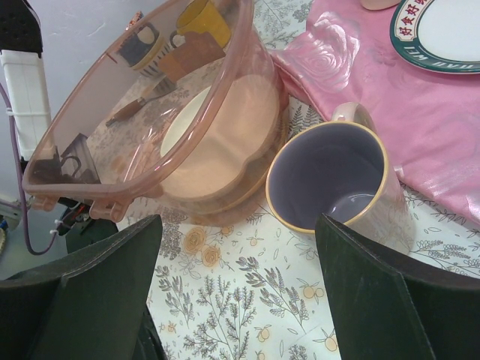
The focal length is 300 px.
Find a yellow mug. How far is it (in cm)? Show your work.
Pixel: (200, 18)
Opposite edges: (176, 23), (227, 24)
Apparent size = sqrt((227 - 176)**2 + (24 - 23)**2) = 51 px
Physical size ~ 8.4 cm
Distance = focal length * physical size / apparent size = 300 * 8.4 / 51 = 49.4 cm
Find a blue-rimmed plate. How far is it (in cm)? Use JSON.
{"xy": [433, 33], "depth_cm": 32.9}
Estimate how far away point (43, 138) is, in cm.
49.4
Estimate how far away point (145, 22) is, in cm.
48.9
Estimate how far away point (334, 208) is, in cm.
29.4
